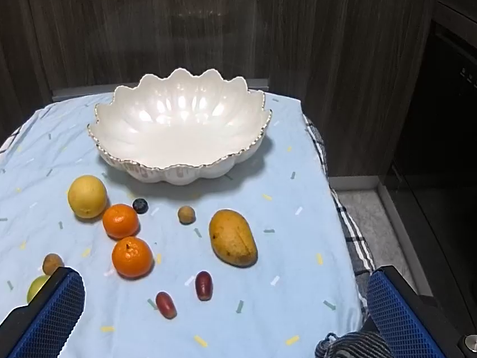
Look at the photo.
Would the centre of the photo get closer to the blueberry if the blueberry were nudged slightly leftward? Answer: no
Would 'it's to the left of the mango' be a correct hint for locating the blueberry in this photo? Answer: yes
